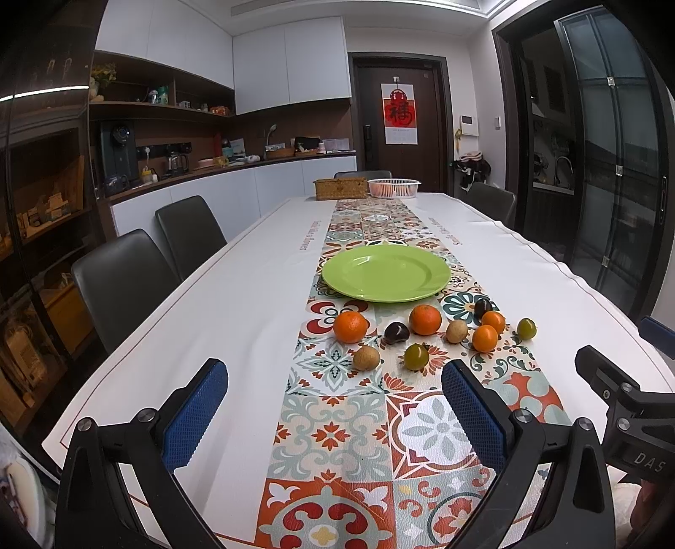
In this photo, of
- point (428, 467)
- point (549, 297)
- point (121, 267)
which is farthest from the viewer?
point (121, 267)

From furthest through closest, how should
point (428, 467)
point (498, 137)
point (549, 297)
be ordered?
point (498, 137), point (549, 297), point (428, 467)

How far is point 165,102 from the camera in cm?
106.3

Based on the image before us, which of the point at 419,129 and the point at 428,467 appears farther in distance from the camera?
the point at 419,129

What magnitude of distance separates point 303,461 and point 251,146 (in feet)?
8.605

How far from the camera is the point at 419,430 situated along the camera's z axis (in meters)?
0.192

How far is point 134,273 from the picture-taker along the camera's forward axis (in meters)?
0.686

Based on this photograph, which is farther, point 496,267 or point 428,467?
point 496,267

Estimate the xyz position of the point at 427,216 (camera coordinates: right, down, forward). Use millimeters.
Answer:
(320, -241, 826)

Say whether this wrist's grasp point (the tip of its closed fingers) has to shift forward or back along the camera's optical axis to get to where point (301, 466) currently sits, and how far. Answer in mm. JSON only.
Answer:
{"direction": "forward", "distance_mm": 41}

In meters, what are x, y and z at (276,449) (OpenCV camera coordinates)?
(-0.049, 0.139, 0.186)

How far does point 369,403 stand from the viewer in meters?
0.226

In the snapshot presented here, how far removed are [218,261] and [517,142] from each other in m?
2.210

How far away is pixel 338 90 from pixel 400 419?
227.1 centimetres

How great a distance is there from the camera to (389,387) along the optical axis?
0.788 feet

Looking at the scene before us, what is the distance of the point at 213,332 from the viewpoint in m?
0.341

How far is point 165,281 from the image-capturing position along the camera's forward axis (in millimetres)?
798

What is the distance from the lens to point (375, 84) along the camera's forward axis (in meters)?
1.997

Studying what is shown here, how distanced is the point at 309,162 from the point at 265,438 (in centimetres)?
217.3

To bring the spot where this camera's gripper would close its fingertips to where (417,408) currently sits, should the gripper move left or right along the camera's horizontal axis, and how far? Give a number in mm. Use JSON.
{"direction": "right", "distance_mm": 77}

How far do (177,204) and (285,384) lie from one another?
1148mm

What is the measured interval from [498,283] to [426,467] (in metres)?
0.357

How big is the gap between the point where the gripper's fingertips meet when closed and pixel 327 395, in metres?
0.131

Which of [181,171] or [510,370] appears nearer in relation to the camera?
[510,370]

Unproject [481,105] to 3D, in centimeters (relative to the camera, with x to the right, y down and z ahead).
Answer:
(139.8, -172.4, 172.0)

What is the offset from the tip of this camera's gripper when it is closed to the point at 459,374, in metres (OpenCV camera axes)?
(0.051, 0.000, -0.038)

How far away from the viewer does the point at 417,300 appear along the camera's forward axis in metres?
0.374
